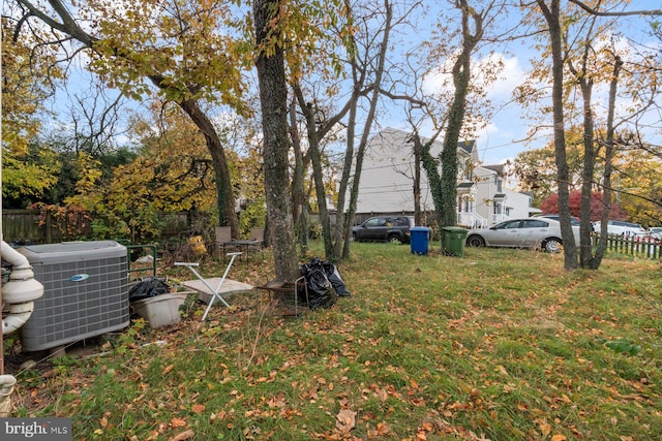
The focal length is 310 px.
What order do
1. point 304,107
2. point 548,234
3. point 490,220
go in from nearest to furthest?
point 304,107 → point 548,234 → point 490,220

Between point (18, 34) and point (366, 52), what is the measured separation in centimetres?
701

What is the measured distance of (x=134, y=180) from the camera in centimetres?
829

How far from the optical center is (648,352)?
112 inches

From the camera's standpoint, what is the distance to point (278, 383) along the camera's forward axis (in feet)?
8.26

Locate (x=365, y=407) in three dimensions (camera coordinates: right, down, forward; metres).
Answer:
(0.25, 1.35, 2.22)

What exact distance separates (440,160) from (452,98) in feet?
7.08

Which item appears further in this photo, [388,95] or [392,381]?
[388,95]

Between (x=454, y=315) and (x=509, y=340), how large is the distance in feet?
2.85

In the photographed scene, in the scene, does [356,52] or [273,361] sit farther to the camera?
[356,52]

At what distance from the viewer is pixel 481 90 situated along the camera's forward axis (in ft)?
34.0

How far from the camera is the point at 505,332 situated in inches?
138

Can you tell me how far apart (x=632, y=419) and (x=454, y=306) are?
232 cm

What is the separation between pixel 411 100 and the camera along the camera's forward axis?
28.7 feet

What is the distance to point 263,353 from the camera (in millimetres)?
3025

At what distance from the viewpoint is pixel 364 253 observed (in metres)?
9.47

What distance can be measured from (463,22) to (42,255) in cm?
1119

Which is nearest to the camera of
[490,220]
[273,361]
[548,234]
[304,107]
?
[273,361]

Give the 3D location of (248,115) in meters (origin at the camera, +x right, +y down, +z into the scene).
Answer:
(-1.47, -1.88, 5.50)

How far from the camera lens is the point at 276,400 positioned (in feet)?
7.57

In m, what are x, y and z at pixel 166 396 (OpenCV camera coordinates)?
(-1.26, 1.35, 2.36)

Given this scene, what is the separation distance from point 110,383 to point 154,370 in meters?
0.32

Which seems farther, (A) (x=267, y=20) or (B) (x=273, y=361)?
(A) (x=267, y=20)
